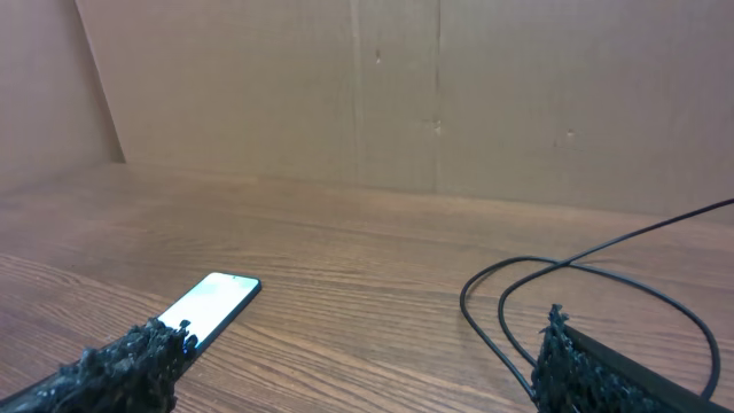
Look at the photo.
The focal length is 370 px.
depth at the spot at (123,262):
20.1 inches
larger camera distance the spot at (507,182) or the spot at (574,40):
The spot at (507,182)
the spot at (216,371) camera distance:
12.9 inches
the spot at (583,363) vs the spot at (247,291) nearer:
The spot at (583,363)
